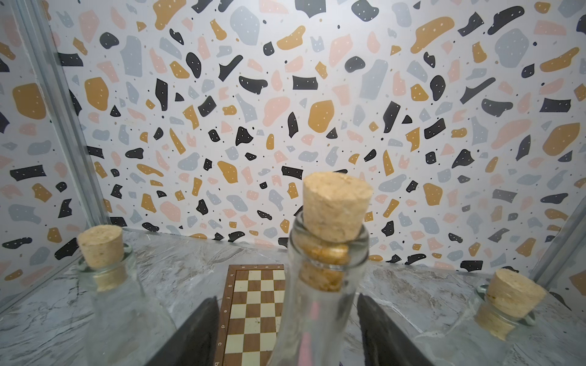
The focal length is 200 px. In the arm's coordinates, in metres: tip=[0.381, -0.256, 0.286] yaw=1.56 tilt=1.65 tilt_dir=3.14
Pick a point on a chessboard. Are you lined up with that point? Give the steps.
Chessboard: at (253, 304)
Spot straight below the gripper: (289, 306)
Error right in the picture ≈ -0.038 m
Error up in the picture ≈ 0.199 m
Picture right, in the arm's axes = (cos(yaw), sin(yaw)) = (cos(1.56), sin(1.56)) = (0.011, 1.000)
Picture up, in the arm's axes = (-sin(yaw), cos(yaw)) = (-1.000, 0.011)
Move = error right · picture right + error up · picture up = -0.038 · (0.011, 1.000) + 0.199 · (-1.000, 0.011) = (-0.199, -0.036) m
New position = tip + move = (0.381, -0.256) + (-0.199, -0.036) = (0.182, -0.292) m
Length of the move = √((-0.199)² + (-0.036)²) = 0.202 m
Lined up (within 0.02 m)? 0.202 ≥ 0.02, so no
